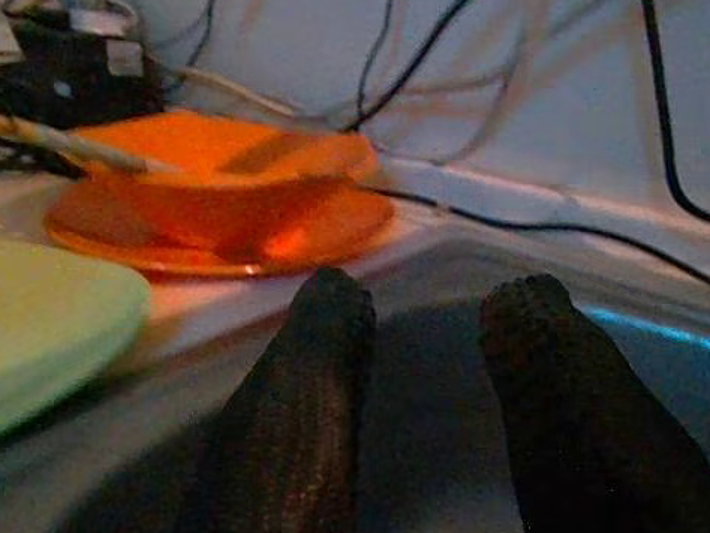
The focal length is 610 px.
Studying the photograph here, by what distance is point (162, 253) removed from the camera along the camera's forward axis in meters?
0.36

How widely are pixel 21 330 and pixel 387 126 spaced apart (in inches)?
14.39

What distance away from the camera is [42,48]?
0.64m

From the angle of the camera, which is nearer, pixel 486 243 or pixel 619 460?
pixel 619 460

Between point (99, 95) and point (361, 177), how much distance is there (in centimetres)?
40.9

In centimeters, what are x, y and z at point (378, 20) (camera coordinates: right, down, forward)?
(2.0, -20.8, 50.4)

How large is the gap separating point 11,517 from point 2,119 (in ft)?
0.55

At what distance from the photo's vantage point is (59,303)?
28.2 centimetres

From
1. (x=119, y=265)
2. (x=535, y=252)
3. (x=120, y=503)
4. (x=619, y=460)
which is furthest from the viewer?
(x=535, y=252)

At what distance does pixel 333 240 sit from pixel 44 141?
17.3 cm

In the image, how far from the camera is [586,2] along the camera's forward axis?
0.40 m

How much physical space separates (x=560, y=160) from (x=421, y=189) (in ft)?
0.40

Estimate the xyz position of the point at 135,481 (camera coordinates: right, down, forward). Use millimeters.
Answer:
(-75, 74, 214)

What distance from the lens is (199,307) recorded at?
32.1 cm

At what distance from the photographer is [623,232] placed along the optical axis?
1.426ft

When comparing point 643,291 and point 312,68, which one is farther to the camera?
point 312,68

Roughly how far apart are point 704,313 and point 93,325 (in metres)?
0.34

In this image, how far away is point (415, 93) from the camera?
1.660 ft

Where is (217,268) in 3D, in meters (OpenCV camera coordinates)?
(-0.078, 0.001, 0.354)

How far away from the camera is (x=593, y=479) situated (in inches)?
2.50

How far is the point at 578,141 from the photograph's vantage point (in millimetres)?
445

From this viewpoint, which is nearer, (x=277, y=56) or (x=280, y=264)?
(x=280, y=264)

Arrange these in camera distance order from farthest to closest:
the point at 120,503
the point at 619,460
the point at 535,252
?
the point at 535,252
the point at 120,503
the point at 619,460
